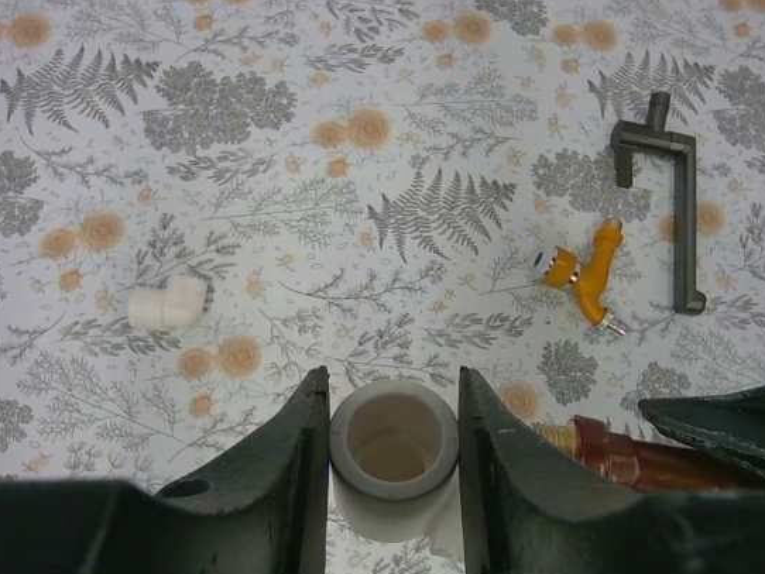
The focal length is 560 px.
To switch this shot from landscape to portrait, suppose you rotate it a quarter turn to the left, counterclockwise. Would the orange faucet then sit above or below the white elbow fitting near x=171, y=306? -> above
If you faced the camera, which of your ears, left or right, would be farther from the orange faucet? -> right
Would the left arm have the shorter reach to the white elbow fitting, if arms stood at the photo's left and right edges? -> yes
